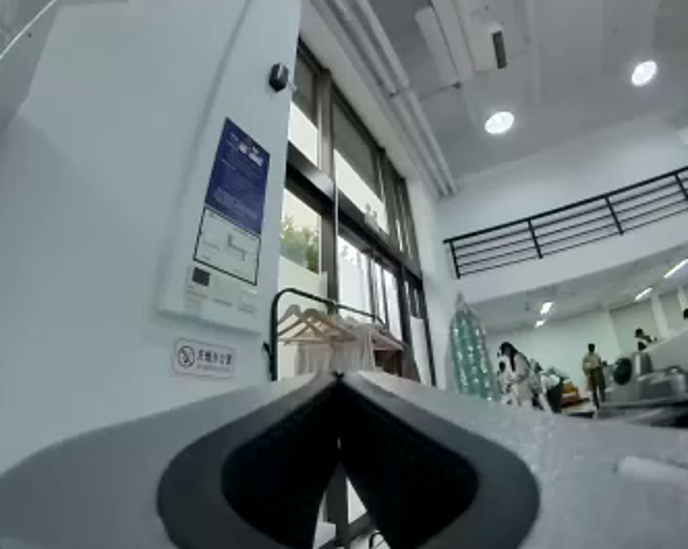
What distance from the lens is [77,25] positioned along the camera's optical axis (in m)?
0.609

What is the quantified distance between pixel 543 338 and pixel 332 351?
684.1 centimetres

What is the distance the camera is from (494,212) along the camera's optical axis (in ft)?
19.913

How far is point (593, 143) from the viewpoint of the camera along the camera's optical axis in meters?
5.202

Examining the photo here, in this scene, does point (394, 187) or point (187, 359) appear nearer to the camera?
point (187, 359)

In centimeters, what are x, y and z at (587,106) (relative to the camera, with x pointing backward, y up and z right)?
(-483.9, 319.8, 500.6)

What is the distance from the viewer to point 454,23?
134.44 inches

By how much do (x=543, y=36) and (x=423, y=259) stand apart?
4.352m

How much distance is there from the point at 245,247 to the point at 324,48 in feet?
10.723

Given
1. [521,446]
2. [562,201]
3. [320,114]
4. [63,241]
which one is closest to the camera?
[521,446]

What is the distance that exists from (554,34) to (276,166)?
5.456m

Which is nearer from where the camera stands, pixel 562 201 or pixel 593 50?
pixel 593 50

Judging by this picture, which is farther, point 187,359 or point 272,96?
point 272,96

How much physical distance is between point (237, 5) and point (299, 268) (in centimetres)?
180.1

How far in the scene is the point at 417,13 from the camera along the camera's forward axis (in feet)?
10.892

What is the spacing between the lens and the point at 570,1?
10.033 feet

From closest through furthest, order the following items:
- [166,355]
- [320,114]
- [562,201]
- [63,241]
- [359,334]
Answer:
1. [63,241]
2. [166,355]
3. [359,334]
4. [320,114]
5. [562,201]

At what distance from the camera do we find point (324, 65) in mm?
3377

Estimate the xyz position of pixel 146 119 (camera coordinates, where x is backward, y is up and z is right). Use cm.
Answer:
(-87.2, 51.2, -68.2)

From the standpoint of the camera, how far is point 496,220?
6.011 metres

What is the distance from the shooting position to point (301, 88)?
2926mm

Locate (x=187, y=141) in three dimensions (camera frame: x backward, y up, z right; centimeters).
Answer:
(-103.5, 48.8, -59.6)

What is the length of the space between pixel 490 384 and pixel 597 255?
6795 millimetres
